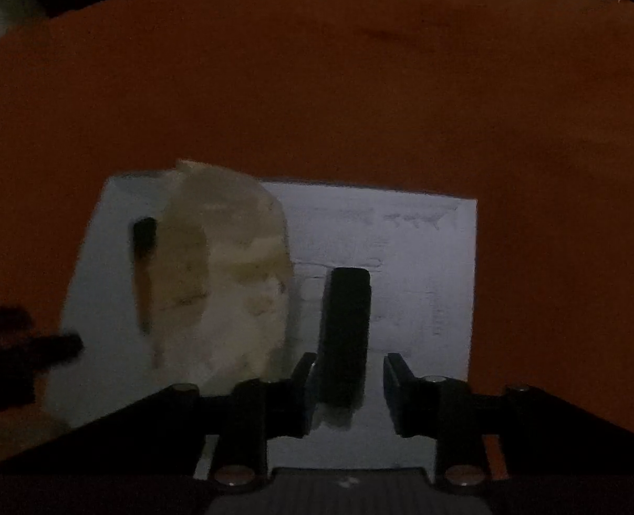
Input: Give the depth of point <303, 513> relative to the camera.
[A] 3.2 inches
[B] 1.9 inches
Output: [B] 1.9 inches
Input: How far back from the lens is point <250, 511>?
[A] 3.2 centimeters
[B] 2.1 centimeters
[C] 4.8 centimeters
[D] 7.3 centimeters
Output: [C] 4.8 centimeters
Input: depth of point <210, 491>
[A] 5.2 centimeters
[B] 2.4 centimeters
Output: [A] 5.2 centimeters
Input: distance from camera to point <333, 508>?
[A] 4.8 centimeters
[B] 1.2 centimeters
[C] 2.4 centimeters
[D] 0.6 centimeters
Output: [A] 4.8 centimeters
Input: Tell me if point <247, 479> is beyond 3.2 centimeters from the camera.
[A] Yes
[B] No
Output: [A] Yes
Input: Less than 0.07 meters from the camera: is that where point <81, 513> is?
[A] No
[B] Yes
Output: [B] Yes
